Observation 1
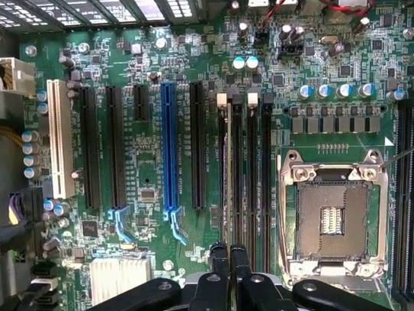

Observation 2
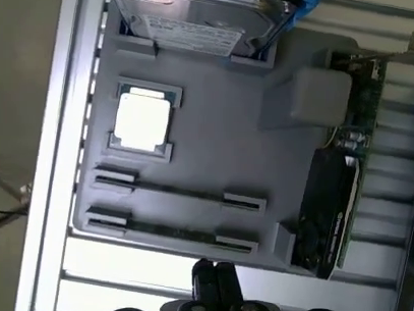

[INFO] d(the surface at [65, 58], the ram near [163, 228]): 17.0 cm.
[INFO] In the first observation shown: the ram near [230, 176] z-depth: 21.5 cm.
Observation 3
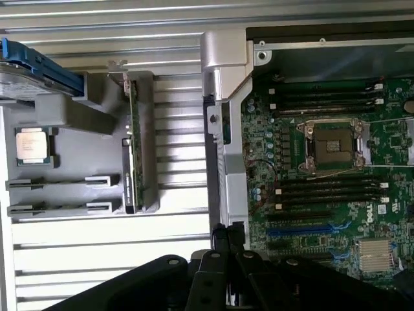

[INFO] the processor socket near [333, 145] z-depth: 35.8 cm.
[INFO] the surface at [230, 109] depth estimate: 22.5 cm.
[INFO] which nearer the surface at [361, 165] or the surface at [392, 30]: The surface at [392, 30].
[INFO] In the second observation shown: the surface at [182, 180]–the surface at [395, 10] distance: 23.8 cm.
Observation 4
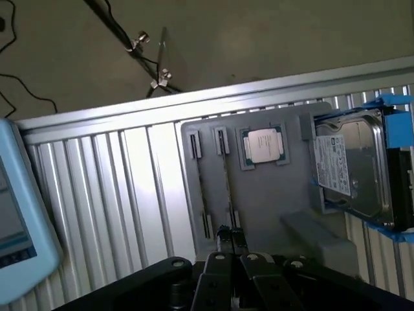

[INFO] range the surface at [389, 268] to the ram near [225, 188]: 26.3 cm.
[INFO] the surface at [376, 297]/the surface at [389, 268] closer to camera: The surface at [376, 297].
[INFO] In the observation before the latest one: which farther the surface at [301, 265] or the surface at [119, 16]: The surface at [119, 16].
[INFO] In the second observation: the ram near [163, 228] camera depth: 34.2 cm.
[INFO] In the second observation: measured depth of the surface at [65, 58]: 34.3 cm.
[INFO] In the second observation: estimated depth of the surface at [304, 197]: 32.6 cm.
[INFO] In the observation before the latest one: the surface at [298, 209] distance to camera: 36.1 cm.
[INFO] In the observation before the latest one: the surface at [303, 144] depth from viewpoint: 35.9 cm.
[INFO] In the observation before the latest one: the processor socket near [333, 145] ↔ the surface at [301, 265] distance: 30.1 cm.
